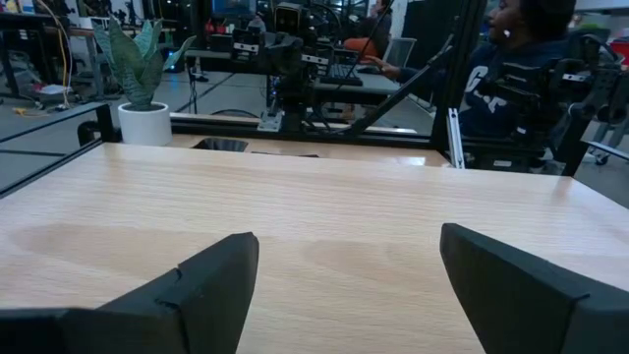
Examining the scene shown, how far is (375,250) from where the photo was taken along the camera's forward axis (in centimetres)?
16.3

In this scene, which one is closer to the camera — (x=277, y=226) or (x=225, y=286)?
(x=225, y=286)

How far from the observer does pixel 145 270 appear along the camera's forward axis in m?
0.136

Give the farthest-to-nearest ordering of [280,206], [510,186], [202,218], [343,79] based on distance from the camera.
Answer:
1. [343,79]
2. [510,186]
3. [280,206]
4. [202,218]

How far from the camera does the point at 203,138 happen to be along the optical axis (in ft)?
2.394

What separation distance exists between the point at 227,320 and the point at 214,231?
91mm

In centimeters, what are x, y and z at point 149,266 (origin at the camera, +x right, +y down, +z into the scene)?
(-7.3, 3.8, 13.9)

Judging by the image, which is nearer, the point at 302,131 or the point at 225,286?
the point at 225,286

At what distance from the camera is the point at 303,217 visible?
0.604 feet

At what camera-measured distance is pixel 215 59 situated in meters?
1.111

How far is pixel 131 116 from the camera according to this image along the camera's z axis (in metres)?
0.617

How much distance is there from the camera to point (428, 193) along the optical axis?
0.229 m

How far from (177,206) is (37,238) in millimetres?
63

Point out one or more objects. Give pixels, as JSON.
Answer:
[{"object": "person", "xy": [537, 53]}]

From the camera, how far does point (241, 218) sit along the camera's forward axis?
17.8 centimetres

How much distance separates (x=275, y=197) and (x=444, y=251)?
0.121m

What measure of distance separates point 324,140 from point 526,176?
0.532 m

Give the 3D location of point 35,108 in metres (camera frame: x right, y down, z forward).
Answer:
(-3.126, -0.792, 3.500)
